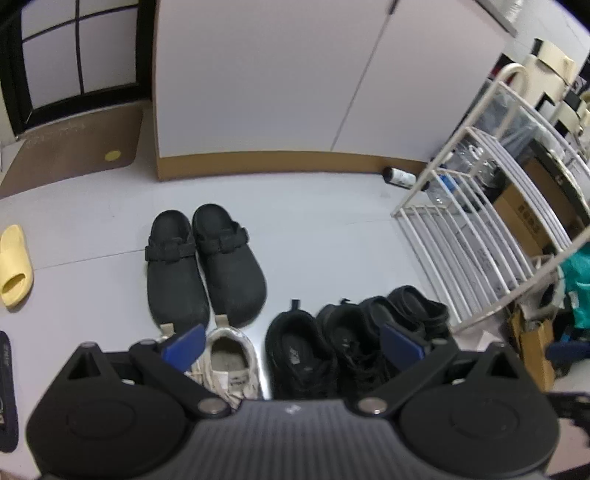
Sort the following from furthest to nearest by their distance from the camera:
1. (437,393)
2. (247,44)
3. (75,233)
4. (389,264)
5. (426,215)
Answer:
(426,215) → (389,264) → (75,233) → (247,44) → (437,393)

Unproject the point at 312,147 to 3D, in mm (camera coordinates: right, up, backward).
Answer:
(55, 322, -736)

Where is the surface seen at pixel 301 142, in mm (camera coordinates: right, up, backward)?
(21, 325, -708)

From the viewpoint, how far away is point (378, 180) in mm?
913

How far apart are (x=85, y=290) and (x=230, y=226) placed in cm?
36.6

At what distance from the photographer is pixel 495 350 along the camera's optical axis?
77mm

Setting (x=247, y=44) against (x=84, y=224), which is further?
(x=84, y=224)

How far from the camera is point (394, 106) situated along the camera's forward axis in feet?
2.168

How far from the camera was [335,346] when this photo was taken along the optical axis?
1.489 ft

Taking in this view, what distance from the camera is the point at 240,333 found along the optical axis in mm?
420

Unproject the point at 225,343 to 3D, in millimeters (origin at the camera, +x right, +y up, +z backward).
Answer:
(-109, -135, -416)

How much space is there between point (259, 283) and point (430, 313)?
0.413 meters

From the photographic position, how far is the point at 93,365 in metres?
0.073

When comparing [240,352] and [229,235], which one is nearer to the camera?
[240,352]

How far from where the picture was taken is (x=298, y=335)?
0.491 m

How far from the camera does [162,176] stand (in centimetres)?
65.0

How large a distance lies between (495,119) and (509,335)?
0.804 m

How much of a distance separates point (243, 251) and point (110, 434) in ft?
1.664

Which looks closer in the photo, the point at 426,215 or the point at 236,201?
the point at 236,201

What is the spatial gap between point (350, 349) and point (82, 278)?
595mm

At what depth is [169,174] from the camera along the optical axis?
2.157ft

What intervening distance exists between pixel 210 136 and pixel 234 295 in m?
0.392

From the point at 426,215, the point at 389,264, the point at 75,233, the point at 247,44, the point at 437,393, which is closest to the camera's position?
the point at 437,393
